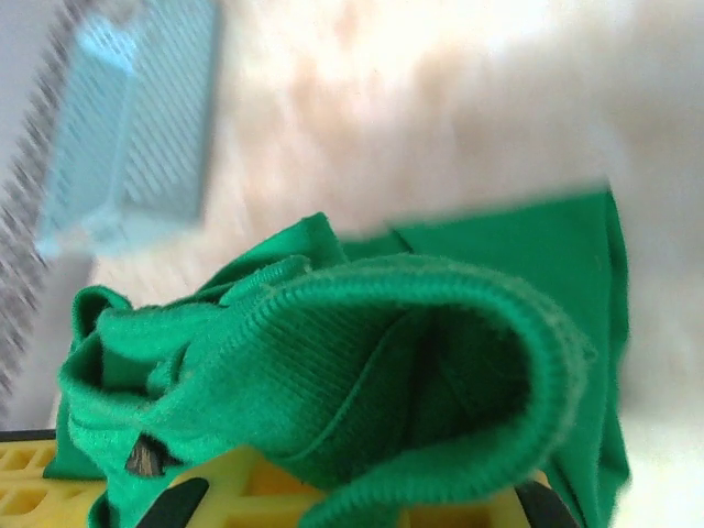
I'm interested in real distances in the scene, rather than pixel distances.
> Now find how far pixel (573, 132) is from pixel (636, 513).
16.5 centimeters.
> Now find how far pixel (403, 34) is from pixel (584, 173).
16.4 centimeters.
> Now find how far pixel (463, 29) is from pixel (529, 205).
12.6 centimeters.
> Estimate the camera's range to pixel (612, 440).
16.9 centimeters.
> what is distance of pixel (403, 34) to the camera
29.1 centimeters.
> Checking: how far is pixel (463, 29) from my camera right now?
26.0 centimeters.
